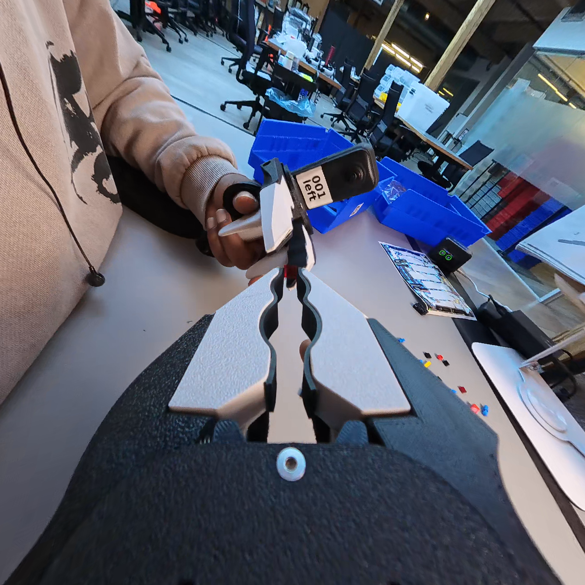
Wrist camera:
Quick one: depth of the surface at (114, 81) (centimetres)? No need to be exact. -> 28 centimetres
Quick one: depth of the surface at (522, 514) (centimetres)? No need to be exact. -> 26 centimetres
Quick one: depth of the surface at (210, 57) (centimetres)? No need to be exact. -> 415 centimetres
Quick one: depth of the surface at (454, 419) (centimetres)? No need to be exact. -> 6 centimetres
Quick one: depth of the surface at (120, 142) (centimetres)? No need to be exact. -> 30 centimetres
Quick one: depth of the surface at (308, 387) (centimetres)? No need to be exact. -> 7 centimetres
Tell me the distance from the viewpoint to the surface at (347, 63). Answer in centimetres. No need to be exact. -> 443 centimetres
